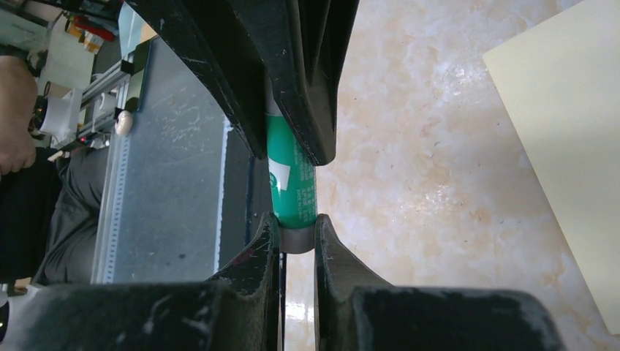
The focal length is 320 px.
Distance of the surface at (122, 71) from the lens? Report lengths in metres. Approximately 0.729 metres.
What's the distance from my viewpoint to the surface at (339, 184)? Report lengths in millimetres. Approximately 341 millimetres.
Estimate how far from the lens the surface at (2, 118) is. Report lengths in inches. Approximately 30.0 inches.
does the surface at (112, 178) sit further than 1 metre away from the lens No.
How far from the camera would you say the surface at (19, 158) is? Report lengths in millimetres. Approximately 847 millimetres.
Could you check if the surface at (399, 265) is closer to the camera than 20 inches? Yes.
